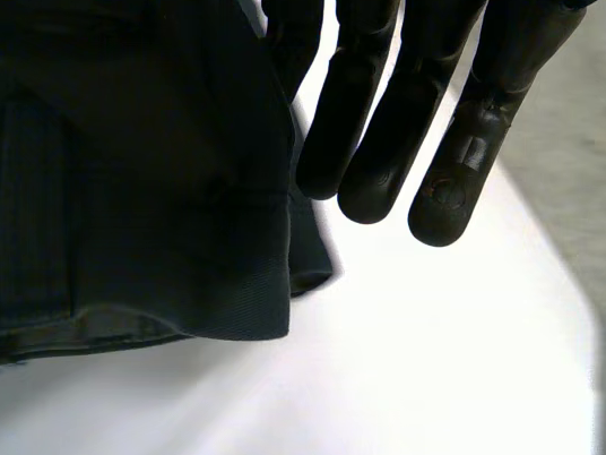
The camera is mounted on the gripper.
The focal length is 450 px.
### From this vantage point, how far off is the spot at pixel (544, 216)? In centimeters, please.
64.5

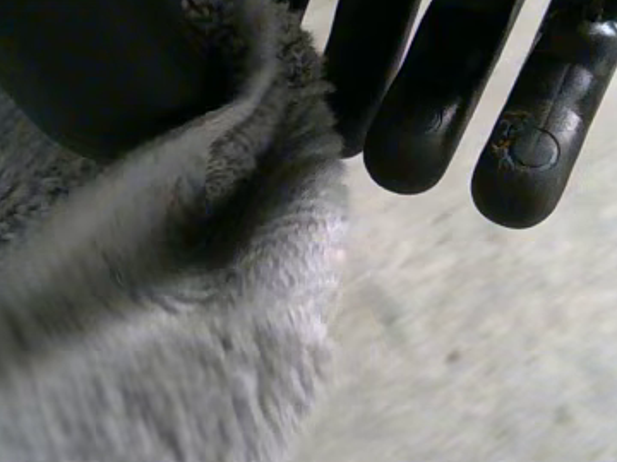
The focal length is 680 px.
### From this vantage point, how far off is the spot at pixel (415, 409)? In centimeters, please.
56.7

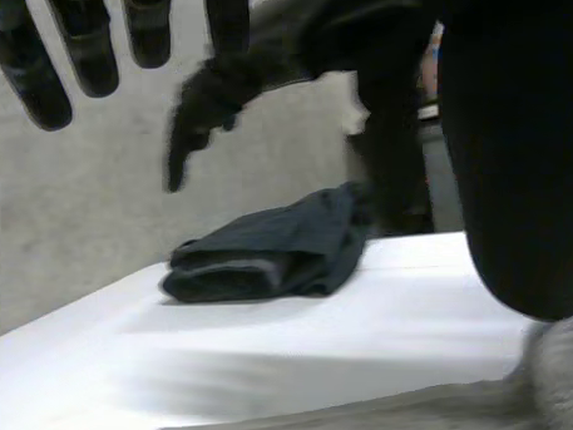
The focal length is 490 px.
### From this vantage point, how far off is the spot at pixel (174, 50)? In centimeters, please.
102.7

